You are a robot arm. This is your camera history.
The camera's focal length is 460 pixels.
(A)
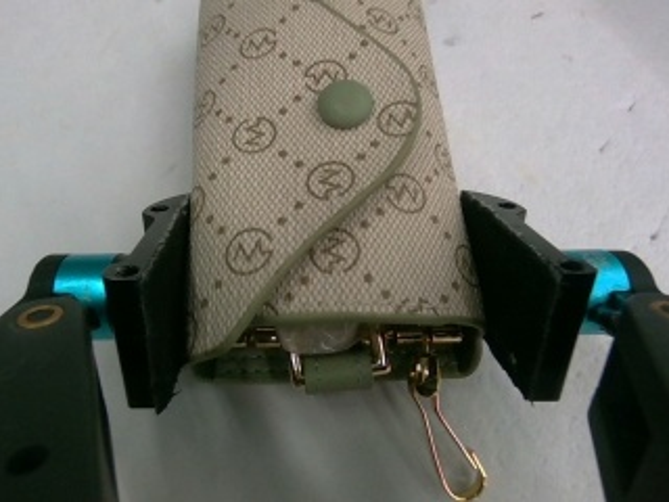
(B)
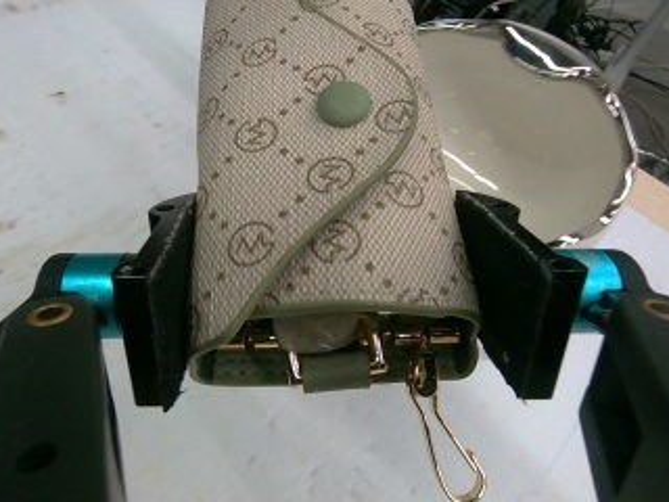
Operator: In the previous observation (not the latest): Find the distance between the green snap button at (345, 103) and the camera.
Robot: 3.4 in
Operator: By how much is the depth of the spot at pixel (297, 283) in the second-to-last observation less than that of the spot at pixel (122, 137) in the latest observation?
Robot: 8.2 in
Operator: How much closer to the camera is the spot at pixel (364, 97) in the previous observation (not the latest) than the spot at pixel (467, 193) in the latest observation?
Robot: 0.8 in
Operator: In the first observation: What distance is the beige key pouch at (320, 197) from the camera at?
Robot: 3.2 in
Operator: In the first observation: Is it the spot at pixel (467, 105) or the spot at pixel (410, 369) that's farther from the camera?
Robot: the spot at pixel (467, 105)
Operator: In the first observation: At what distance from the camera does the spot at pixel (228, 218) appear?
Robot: 3.2 in
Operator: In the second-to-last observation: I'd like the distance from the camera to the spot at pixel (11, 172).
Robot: 4.3 in
